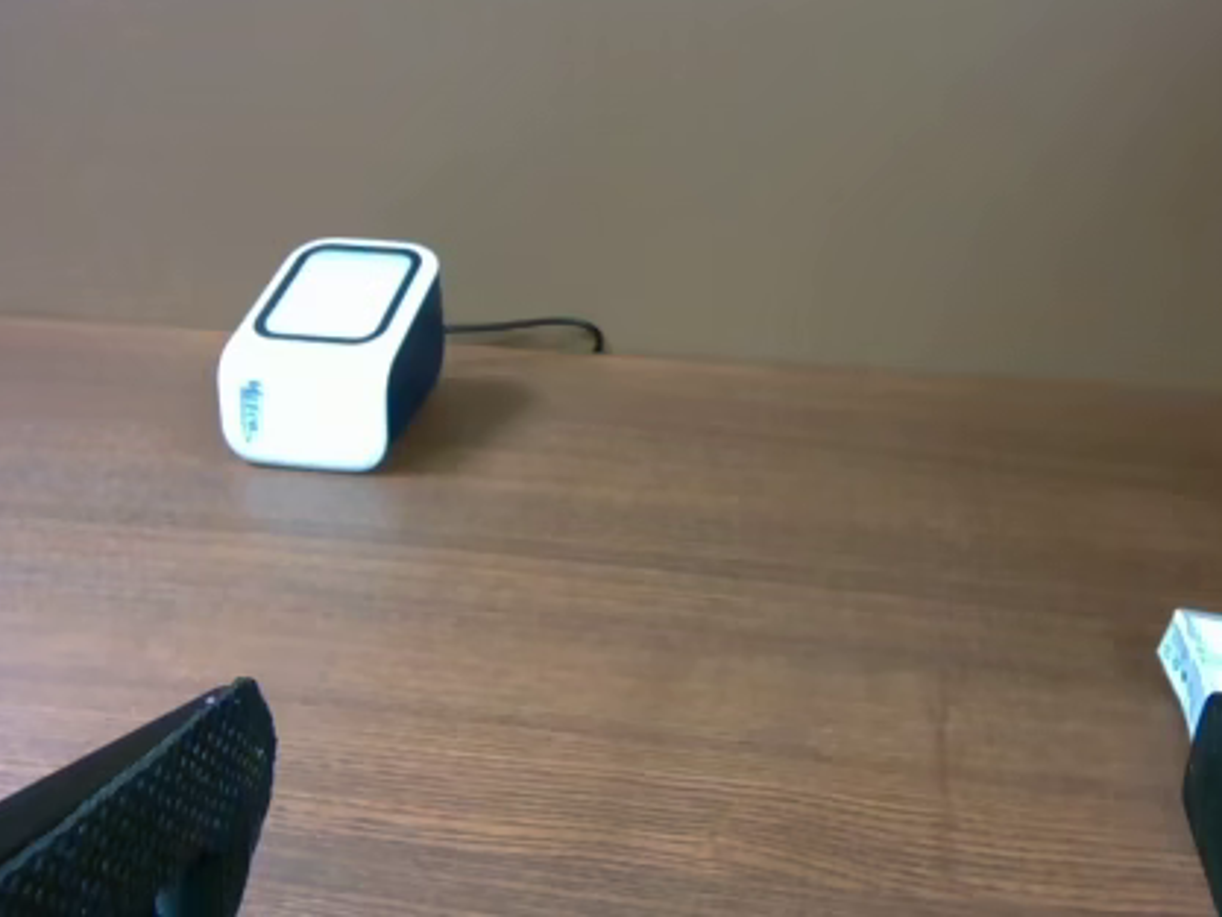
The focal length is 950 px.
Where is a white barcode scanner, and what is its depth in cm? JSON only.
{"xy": [332, 361], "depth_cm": 47.6}
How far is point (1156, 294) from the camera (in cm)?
60.4
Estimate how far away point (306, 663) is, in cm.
36.6
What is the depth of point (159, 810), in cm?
7.6
